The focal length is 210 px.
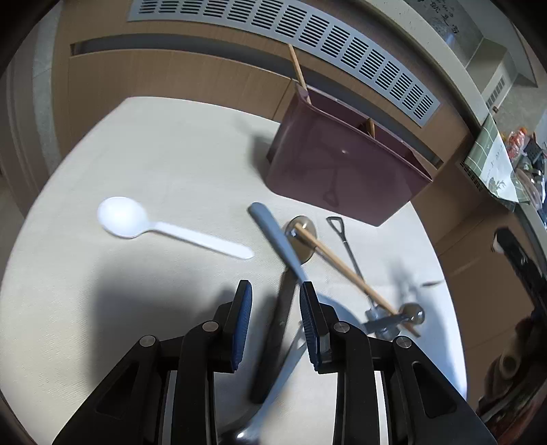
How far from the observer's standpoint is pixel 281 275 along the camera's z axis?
17.1cm

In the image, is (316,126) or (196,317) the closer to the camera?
(196,317)

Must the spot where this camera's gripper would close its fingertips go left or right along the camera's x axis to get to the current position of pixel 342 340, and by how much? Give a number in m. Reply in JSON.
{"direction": "right", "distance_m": 0.026}

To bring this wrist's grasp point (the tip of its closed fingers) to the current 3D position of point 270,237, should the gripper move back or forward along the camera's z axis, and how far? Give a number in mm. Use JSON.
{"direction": "forward", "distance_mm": 54}

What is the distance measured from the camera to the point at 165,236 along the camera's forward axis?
149 millimetres

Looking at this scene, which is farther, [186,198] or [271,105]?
[271,105]

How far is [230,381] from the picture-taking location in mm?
108

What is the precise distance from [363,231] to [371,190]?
5.9 centimetres

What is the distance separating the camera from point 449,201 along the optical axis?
52.1 cm

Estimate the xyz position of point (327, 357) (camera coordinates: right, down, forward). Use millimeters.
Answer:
(19, 46, 65)

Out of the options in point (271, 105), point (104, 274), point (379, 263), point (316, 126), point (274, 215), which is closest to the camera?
point (104, 274)

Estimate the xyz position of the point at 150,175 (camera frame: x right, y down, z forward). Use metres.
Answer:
(-0.121, -0.054, 0.174)

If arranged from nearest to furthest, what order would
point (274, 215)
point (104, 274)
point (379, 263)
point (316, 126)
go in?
1. point (104, 274)
2. point (316, 126)
3. point (274, 215)
4. point (379, 263)

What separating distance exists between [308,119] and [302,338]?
17.6 cm

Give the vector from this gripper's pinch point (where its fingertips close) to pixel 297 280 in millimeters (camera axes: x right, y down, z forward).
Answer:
(20, 6, 39)

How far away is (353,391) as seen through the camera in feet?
0.144

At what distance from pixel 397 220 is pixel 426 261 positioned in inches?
3.51

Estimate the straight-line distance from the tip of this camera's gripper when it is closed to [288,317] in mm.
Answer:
38

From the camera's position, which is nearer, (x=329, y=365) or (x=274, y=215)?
(x=329, y=365)

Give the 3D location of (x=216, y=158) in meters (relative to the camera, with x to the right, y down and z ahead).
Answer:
(-0.066, -0.083, 0.225)

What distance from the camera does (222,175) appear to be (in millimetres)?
211

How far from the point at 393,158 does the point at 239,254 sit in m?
0.175

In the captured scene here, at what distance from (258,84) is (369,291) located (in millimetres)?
336

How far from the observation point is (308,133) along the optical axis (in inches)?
6.58

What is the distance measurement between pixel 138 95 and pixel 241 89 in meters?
0.188

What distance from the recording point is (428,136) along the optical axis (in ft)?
1.137

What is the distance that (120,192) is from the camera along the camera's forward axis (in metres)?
0.151
